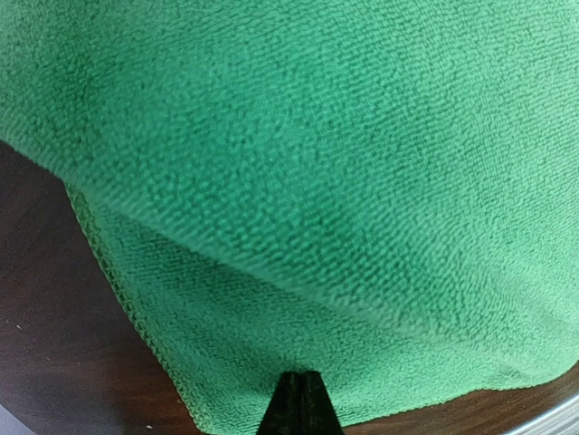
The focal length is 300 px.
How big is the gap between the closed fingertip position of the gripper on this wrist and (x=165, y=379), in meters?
0.051

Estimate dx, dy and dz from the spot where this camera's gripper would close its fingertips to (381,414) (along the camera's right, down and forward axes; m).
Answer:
(0.032, 0.022, 0.009)

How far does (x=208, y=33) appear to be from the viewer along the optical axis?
0.161ft

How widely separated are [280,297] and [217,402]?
0.051 metres

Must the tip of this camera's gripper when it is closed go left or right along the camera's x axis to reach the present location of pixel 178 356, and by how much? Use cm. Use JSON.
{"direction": "left", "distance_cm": 3.8}

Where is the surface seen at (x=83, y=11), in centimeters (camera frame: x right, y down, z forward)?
(-4.6, -4.6, 4.3)

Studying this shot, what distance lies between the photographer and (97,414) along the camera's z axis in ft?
0.393

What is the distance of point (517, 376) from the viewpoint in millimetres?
97

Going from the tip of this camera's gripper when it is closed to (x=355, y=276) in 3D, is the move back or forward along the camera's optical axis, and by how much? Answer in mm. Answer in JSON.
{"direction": "back", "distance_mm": 28}

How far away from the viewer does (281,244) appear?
6.1cm

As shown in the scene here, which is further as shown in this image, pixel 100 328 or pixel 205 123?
pixel 100 328

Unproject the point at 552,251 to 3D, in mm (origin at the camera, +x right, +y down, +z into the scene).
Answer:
(79, 8, 71)

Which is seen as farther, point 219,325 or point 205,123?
point 219,325

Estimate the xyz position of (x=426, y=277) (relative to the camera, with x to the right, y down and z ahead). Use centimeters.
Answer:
(3.2, 1.3, 7.1)

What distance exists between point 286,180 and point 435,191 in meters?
0.036

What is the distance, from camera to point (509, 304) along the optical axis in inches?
3.08

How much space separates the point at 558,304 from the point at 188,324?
12.4 centimetres

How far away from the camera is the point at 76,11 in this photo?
0.141 feet

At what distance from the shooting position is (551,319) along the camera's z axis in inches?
3.22

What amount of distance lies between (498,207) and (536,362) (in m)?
0.075

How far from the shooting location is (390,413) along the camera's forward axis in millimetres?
103

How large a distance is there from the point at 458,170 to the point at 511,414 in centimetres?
16.0

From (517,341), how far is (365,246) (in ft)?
0.239

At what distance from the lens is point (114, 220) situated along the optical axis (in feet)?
0.213
